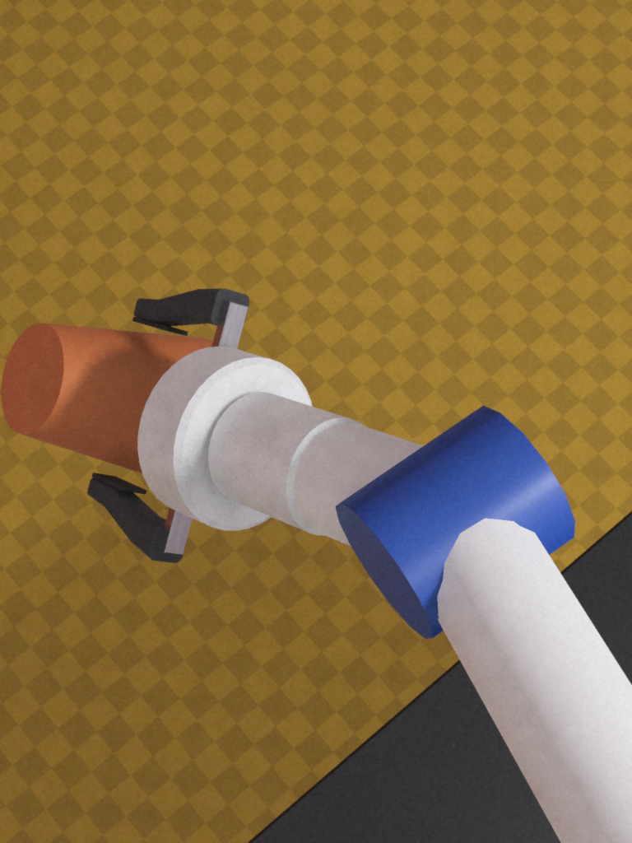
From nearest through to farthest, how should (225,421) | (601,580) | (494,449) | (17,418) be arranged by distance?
(494,449), (225,421), (17,418), (601,580)

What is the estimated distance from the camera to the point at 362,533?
567 millimetres

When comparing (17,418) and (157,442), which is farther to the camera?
(17,418)

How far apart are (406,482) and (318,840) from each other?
17.07 inches

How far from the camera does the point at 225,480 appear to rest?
2.149ft

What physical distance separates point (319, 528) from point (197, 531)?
135.5cm

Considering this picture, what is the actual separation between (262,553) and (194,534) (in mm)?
94

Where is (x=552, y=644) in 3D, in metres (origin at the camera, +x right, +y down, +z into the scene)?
(0.082, 0.077, 0.515)

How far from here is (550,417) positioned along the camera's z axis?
2014 millimetres

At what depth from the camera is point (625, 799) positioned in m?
0.48

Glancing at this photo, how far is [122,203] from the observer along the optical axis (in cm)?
213.3

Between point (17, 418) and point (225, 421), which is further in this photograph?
point (17, 418)

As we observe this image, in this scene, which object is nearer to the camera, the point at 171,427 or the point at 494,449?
the point at 494,449

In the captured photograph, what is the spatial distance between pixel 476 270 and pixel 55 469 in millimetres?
646

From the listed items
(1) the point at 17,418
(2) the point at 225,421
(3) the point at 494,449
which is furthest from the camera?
(1) the point at 17,418

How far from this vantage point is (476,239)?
6.922ft

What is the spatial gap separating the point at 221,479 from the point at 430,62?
1.67 m

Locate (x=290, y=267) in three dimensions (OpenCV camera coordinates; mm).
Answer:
(-37, -216, 2096)

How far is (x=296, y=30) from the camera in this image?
2.23 metres

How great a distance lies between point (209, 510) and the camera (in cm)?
67.1

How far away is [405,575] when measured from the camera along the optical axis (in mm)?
544

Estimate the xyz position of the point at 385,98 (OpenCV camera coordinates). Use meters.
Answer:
(0.103, -0.476, 2.193)

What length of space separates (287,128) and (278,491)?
1.62 meters
